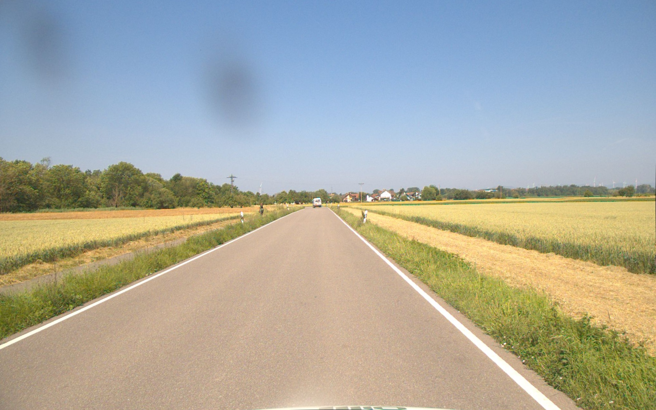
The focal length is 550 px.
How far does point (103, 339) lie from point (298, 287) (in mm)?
4027

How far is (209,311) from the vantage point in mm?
7950

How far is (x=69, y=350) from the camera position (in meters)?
6.15

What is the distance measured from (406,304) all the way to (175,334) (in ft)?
11.2

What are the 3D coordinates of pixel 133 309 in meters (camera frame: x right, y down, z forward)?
(-3.06, 1.58, 8.45)

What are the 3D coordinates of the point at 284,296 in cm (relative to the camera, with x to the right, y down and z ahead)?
(-80, 148, 903)

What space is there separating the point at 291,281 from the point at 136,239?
18908 mm

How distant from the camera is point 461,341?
6317 millimetres

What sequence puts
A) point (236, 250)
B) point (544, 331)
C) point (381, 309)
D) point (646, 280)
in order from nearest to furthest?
point (544, 331), point (381, 309), point (646, 280), point (236, 250)

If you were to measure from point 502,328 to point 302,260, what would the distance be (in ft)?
28.2

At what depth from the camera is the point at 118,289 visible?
1060 centimetres

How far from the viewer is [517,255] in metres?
19.5

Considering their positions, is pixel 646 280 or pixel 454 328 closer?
pixel 454 328

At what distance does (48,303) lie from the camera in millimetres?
8182

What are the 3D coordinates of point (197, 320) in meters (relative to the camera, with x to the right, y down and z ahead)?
(-1.80, 1.52, 7.35)

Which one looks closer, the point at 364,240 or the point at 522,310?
the point at 522,310

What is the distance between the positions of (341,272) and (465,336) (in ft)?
18.8

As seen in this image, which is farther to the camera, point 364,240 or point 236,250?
point 364,240

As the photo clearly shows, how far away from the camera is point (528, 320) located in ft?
20.1

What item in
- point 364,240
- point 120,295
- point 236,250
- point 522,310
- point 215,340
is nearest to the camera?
point 215,340

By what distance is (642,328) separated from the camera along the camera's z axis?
27.5 feet

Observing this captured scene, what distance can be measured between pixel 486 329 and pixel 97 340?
4.67 metres

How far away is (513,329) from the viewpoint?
616 centimetres
